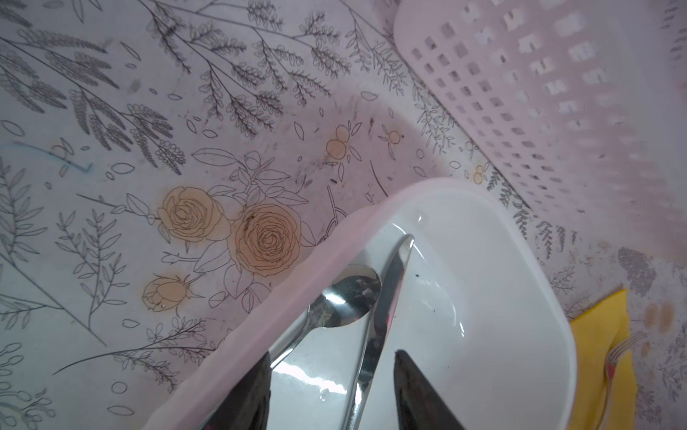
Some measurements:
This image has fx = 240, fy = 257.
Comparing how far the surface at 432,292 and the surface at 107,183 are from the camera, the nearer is the surface at 107,183.
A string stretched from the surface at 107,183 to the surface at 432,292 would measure 20cm.
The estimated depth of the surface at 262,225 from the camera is 14cm.
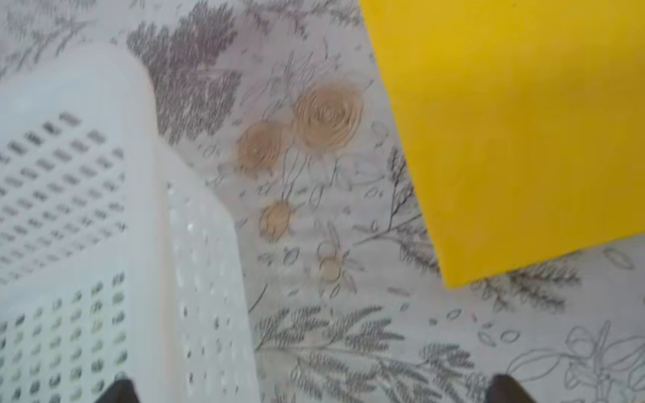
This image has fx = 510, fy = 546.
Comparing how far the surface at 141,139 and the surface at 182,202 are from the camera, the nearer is the surface at 141,139.
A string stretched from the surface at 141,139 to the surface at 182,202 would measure 4cm.
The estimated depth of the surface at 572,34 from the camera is 21cm.
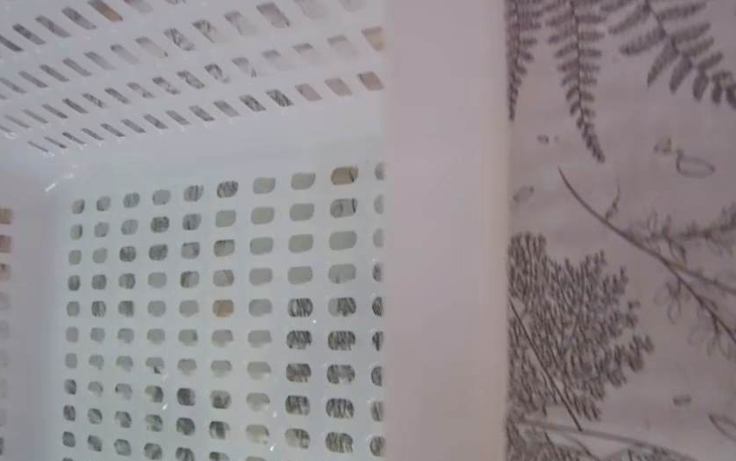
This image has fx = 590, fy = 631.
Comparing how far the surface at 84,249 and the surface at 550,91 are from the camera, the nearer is the surface at 550,91.
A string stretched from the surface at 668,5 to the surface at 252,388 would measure 16cm.
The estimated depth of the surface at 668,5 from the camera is 15cm.
